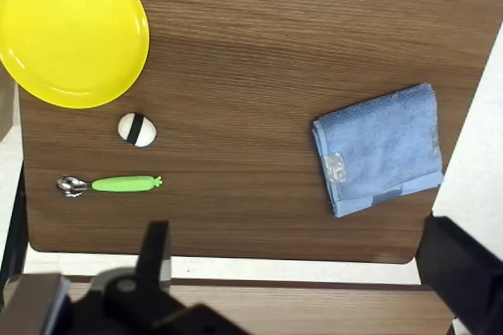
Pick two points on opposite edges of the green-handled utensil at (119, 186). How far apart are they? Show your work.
True size ≈ 14.0 cm
Edges: (57, 186), (157, 186)
Apparent size = 157 - 57 = 100 px
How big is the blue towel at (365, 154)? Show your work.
True size ≈ 16.8 cm
Edges: (324, 168), (437, 132)
Apparent size = √((437 - 324)² + (168 - 132)²) = 119 px
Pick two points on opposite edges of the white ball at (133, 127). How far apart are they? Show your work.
True size ≈ 4.9 cm
Edges: (122, 117), (151, 142)
Apparent size = √((151 - 122)² + (142 - 117)²) = 38 px
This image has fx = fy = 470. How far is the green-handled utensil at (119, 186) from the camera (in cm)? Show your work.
Depth = focal length × true size / apparent size = 470 × 14.0 / 100 = 65.8 cm
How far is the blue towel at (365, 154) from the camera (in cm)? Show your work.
Depth = focal length × true size / apparent size = 470 × 16.8 / 119 = 66.4 cm
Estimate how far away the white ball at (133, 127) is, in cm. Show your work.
Depth = focal length × true size / apparent size = 470 × 4.9 / 38 = 60.6 cm
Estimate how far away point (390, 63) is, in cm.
61.6
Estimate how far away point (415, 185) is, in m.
0.696
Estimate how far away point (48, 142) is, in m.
0.624
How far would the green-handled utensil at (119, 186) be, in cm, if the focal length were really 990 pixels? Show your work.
Depth = focal length × true size / apparent size = 990 × 14.0 / 100 = 138.6 cm
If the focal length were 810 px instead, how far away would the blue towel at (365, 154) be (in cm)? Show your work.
Depth = focal length × true size / apparent size = 810 × 16.8 / 119 = 114.4 cm
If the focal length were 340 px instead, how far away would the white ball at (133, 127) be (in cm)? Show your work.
Depth = focal length × true size / apparent size = 340 × 4.9 / 38 = 43.8 cm
